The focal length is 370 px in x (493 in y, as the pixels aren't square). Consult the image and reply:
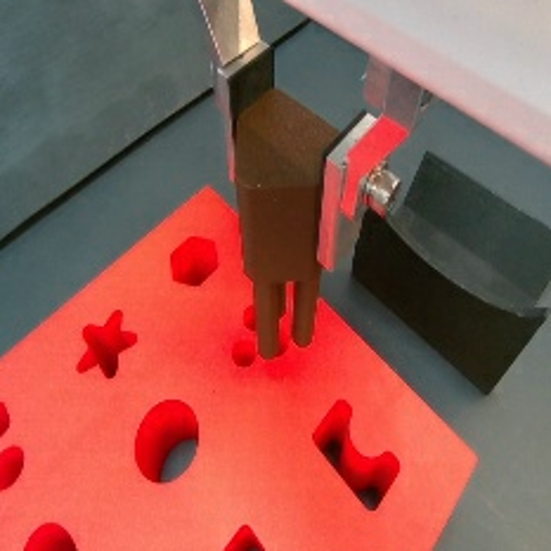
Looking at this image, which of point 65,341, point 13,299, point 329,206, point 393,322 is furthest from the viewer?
point 13,299

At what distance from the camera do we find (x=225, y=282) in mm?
249

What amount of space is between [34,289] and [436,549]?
338mm

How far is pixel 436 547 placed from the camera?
21.6cm

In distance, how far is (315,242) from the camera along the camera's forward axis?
0.478ft

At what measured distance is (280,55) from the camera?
47.6cm

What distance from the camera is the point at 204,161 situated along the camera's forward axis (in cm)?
38.3

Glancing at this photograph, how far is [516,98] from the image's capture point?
6.3 cm

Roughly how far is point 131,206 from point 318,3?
307 mm

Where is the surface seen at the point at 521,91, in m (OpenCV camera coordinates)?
(0.041, -0.023, 0.062)

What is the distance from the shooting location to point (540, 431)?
0.24 metres

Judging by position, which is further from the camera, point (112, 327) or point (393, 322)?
point (393, 322)

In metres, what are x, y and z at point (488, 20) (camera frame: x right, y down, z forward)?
(0.036, -0.032, 0.062)

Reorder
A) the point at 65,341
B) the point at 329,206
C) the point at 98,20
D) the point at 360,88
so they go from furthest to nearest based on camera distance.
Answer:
the point at 360,88
the point at 98,20
the point at 65,341
the point at 329,206

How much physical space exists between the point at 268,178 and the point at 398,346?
0.19m

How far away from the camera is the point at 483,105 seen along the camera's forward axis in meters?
0.07

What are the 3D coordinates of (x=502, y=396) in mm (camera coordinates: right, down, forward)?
(158, 63, 257)

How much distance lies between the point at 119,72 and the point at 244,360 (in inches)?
11.25

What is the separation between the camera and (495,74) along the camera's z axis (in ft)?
0.21

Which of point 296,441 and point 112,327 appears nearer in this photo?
point 296,441

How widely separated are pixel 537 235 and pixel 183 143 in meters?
0.33

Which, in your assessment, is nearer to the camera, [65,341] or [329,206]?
[329,206]

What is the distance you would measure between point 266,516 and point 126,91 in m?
0.35
